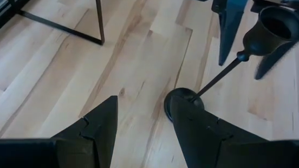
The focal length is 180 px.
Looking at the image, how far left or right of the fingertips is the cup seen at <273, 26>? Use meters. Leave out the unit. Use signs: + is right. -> 0.098
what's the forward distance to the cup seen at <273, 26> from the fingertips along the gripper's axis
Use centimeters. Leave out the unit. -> 3.8
